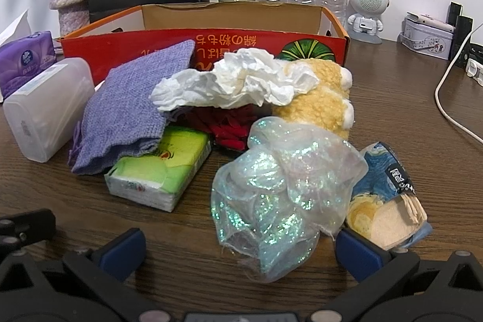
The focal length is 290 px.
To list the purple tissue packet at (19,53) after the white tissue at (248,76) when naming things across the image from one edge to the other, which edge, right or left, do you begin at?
Right.
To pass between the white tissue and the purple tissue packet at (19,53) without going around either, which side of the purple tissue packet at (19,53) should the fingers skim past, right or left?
Right.
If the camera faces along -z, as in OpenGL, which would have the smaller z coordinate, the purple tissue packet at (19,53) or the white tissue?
The purple tissue packet.
